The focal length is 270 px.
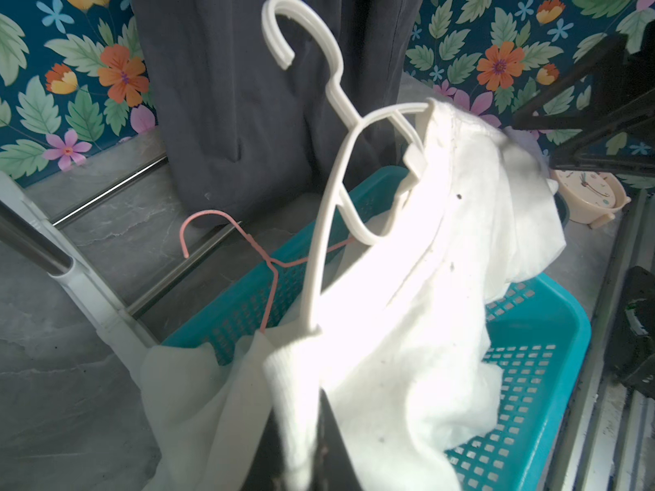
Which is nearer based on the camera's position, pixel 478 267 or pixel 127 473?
pixel 478 267

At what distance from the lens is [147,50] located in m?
0.276

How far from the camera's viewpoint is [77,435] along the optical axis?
9.59 inches

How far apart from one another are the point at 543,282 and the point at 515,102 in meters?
0.526

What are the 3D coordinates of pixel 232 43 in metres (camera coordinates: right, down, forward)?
(-0.100, -0.197, 0.280)

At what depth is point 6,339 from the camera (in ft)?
0.877

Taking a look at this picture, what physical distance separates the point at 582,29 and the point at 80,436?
0.946 meters

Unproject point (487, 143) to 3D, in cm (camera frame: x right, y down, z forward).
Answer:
(12.3, -7.4, 22.4)

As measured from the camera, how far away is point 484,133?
0.226 meters

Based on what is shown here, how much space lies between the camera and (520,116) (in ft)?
0.913

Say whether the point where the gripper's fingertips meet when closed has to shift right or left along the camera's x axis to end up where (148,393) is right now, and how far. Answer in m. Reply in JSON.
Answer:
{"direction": "left", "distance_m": 0.120}

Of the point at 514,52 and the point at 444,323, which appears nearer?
the point at 444,323

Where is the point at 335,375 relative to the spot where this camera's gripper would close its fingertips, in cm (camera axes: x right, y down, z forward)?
(1.1, -0.2, 1.6)

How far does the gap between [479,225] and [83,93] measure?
0.527 meters

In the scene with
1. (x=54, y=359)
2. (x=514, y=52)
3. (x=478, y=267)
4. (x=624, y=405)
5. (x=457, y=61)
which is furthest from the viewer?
(x=457, y=61)

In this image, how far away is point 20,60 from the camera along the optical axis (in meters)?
0.303

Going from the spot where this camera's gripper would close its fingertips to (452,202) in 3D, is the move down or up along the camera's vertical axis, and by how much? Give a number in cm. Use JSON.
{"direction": "up", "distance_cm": 7.8}

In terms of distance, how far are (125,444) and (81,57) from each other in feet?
1.491

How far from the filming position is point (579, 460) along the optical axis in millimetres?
333

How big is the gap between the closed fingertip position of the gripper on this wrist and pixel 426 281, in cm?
9.9

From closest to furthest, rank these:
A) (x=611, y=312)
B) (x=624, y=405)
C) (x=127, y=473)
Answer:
(x=127, y=473), (x=624, y=405), (x=611, y=312)

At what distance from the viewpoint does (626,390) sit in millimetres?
387

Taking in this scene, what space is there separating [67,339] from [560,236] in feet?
1.626

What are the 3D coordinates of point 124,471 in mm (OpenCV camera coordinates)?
(-190, 199, 239)

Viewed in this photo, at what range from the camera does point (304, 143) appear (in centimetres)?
39.4

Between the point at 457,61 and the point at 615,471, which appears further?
the point at 457,61

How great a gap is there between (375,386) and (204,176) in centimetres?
31.8
